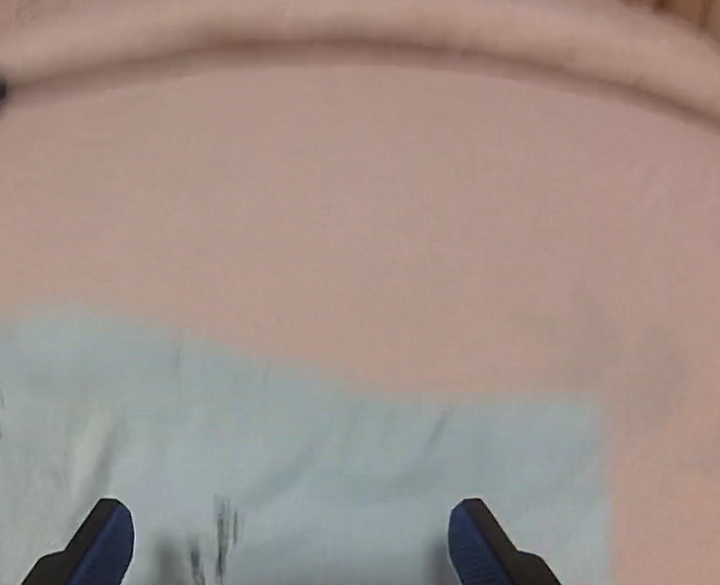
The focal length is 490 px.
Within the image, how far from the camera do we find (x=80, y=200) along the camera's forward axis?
0.992 feet

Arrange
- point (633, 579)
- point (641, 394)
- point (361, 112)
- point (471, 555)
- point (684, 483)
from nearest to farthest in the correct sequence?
point (471, 555), point (633, 579), point (684, 483), point (641, 394), point (361, 112)

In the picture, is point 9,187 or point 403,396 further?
point 9,187

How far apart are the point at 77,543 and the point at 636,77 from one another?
68.6cm

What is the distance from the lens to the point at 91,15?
50.8cm

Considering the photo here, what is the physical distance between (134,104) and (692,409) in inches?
20.12

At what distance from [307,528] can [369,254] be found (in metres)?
0.150

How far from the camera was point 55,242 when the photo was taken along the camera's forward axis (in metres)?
0.268

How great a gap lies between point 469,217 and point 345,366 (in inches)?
5.41

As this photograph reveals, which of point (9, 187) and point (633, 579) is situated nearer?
point (633, 579)

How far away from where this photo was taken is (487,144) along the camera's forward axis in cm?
36.9

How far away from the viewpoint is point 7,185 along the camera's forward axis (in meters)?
0.329

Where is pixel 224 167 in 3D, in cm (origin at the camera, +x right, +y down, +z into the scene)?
(-9.1, -8.9, 32.7)

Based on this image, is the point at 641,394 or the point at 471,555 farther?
the point at 641,394

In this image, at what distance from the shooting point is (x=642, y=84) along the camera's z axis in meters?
0.514

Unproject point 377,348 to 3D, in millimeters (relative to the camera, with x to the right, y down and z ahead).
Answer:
(8, 24, 213)

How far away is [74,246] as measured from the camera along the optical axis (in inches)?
10.37

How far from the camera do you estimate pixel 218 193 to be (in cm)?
30.2

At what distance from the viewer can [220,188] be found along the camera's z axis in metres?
0.307

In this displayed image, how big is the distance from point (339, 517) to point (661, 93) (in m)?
0.646

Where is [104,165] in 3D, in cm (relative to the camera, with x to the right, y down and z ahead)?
(-19.3, -10.7, 33.8)

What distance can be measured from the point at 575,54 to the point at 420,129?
30.2cm

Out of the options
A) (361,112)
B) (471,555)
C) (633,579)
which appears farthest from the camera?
(361,112)
